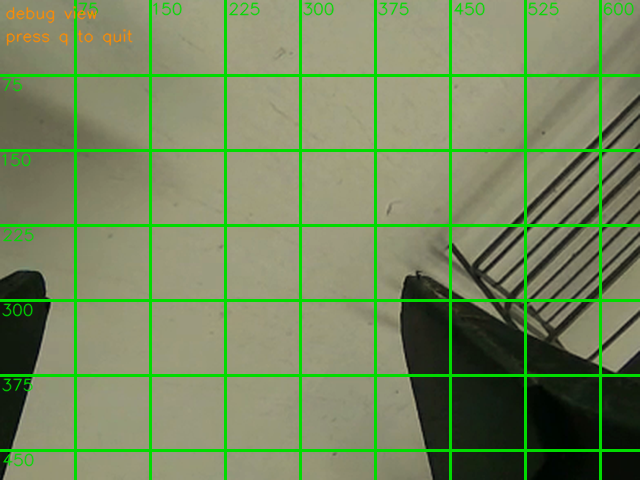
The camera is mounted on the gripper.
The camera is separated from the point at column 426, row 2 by 23.5 cm.
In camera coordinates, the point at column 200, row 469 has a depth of 37.2 cm.
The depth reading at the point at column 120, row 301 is 23.9 cm.
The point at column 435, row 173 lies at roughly 31.2 cm from the camera.
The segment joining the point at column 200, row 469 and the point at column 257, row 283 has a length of 15.0 cm.
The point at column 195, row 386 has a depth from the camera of 30.9 cm.
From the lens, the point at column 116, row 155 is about 19.6 cm away.
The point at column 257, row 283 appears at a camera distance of 28.5 cm.
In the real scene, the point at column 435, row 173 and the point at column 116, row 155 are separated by 16.5 cm, point to point.
